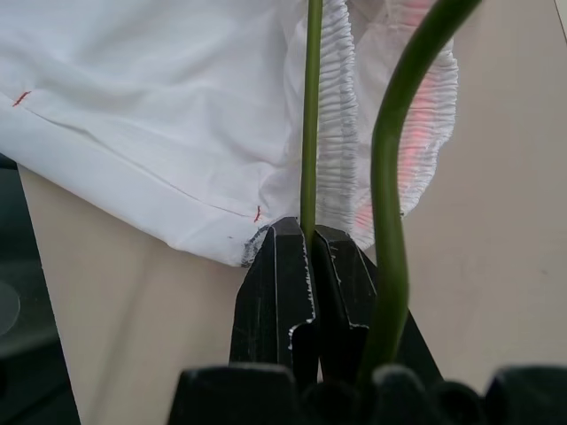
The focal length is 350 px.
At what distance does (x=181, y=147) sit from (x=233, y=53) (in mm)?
68

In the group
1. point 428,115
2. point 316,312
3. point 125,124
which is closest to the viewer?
point 316,312

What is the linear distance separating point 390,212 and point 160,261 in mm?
155

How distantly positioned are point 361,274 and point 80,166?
6.26 inches

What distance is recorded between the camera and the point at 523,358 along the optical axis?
0.22 m

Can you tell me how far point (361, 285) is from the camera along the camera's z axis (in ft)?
0.21

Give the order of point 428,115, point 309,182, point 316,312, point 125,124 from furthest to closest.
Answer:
point 125,124
point 428,115
point 309,182
point 316,312

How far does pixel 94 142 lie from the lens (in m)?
0.18

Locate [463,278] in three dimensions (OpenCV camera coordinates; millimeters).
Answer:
(115, 42, 216)

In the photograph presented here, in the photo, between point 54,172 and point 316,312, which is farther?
point 54,172

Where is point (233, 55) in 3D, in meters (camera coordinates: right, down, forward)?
(-0.027, -0.095, 0.211)

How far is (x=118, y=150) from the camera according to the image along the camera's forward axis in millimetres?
183

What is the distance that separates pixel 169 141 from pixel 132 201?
1.61 inches

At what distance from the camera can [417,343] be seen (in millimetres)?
55

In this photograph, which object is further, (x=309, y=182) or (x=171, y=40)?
(x=171, y=40)

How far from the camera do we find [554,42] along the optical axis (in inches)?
9.79

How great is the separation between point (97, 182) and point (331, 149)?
0.13 metres

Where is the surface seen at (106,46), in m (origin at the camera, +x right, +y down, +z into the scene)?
(-0.096, -0.092, 0.194)

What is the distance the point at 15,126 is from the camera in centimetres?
16.6

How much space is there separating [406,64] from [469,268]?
199 millimetres

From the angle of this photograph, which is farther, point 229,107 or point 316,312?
point 229,107

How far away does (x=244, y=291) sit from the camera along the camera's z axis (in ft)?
0.22

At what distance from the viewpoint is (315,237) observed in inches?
3.16
